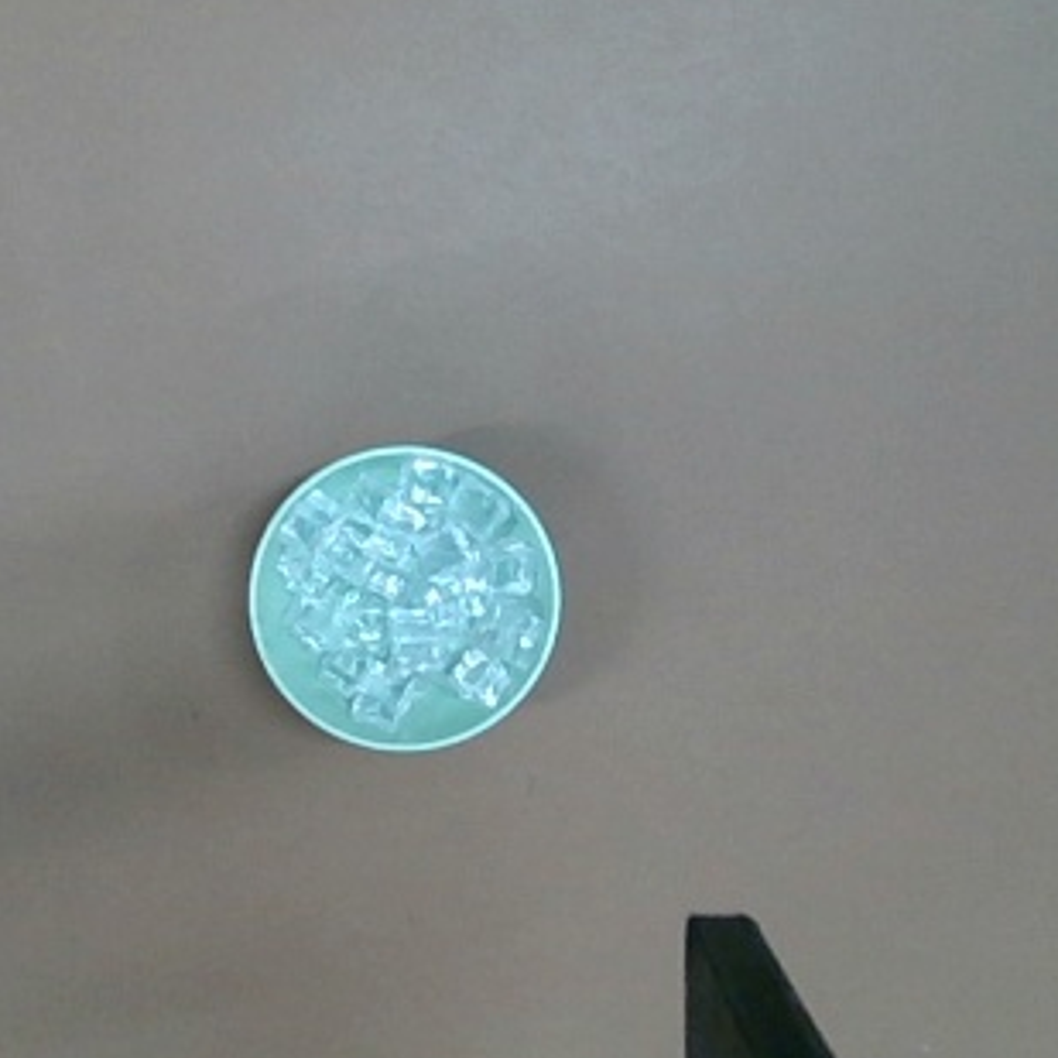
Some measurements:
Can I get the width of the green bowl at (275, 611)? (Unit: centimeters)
14
